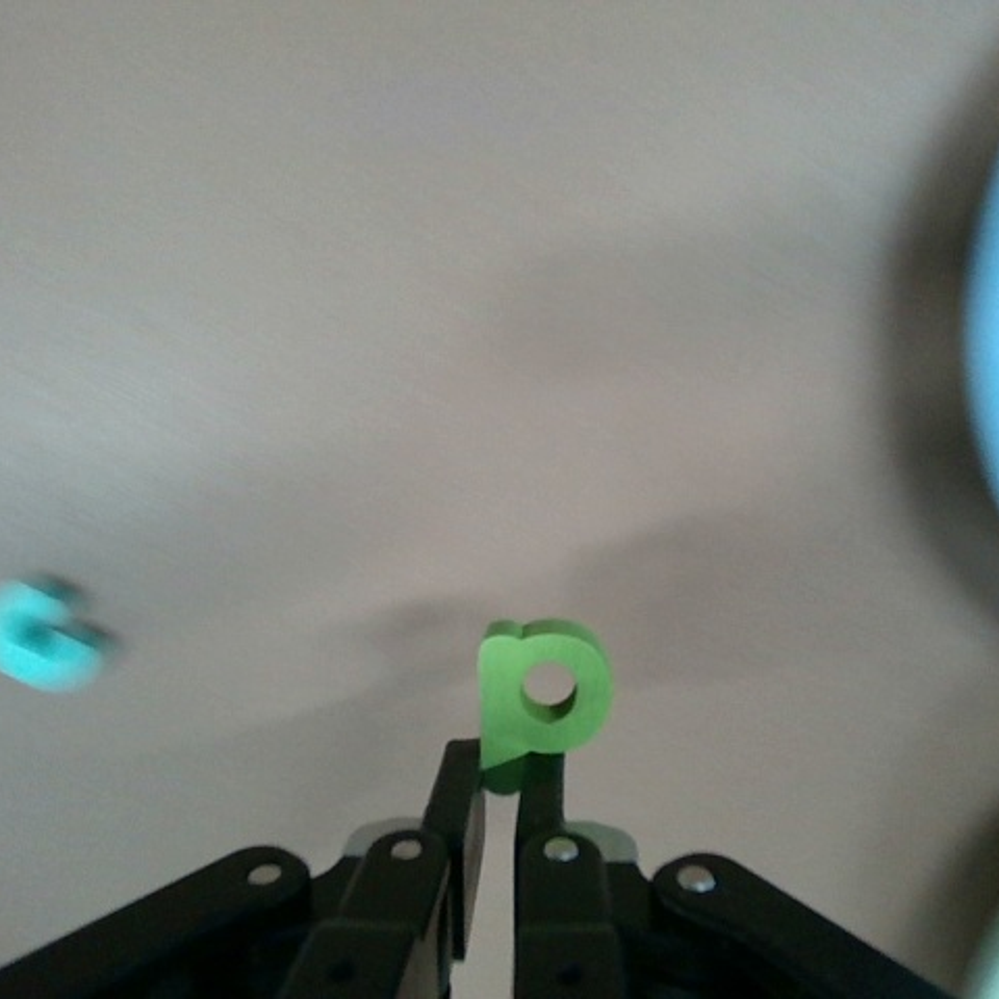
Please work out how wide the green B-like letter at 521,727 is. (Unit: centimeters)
2.4 cm
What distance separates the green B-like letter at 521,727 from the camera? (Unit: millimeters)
148 mm
